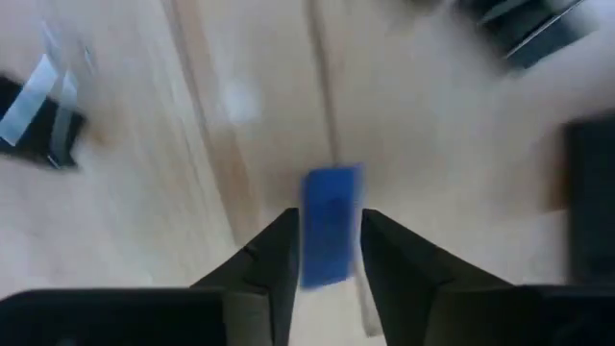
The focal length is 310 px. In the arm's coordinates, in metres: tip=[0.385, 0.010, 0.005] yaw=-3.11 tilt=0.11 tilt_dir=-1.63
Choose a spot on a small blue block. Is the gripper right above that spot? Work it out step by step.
Small blue block: at (331, 223)
Spot straight below the gripper: (335, 218)
Offset right in the picture ~ -0.001 m
Offset up in the picture ~ -0.002 m
Picture right, in the arm's axes = (cos(yaw), sin(yaw)) = (cos(-3.11), sin(-3.11)) = (-1.000, -0.032)
Picture up, in the arm's axes = (-sin(yaw), cos(yaw)) = (0.032, -1.000)
Move = offset right * picture right + offset up * picture up = -0.001 * (-1.000, -0.032) + (-0.002) * (0.032, -1.000) = (0.001, 0.002) m
Target = tip + move = (0.385, 0.010) + (0.001, 0.002) = (0.386, 0.012) m
Length of the move = sqrt(0.001**2 + 0.002**2) = 0.002 m
Lined up (within 0.02 m)? 0.002 < 0.02, so yes
